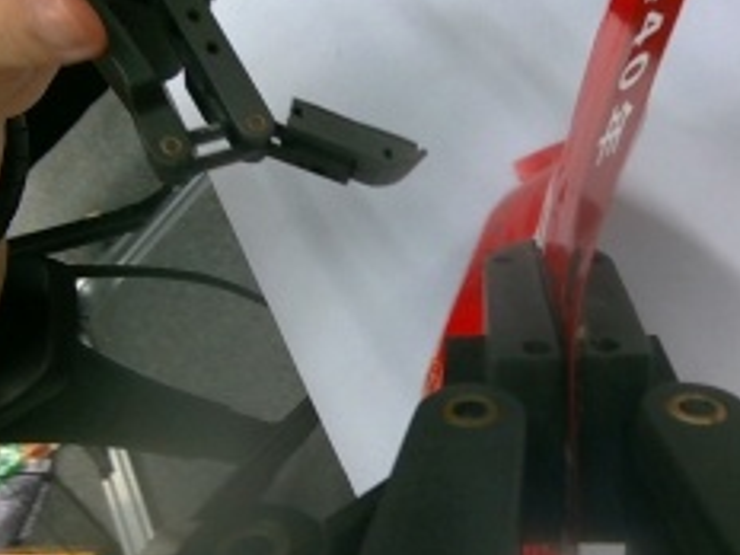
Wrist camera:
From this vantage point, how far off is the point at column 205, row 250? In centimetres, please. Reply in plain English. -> Looking through the camera, the point at column 205, row 250 is about 127.7 cm away.
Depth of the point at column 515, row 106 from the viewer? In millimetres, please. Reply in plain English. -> The point at column 515, row 106 lies at roughly 295 mm from the camera.
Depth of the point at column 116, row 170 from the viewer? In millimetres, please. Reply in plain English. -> In this image, the depth of the point at column 116, row 170 is roughly 1515 mm.
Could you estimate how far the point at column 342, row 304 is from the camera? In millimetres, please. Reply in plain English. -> The estimated depth of the point at column 342, row 304 from the camera is 328 mm.
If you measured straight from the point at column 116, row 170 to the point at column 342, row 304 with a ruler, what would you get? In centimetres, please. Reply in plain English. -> The direct distance between the point at column 116, row 170 and the point at column 342, row 304 works out to 130.8 cm.
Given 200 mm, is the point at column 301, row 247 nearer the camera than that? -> Nope
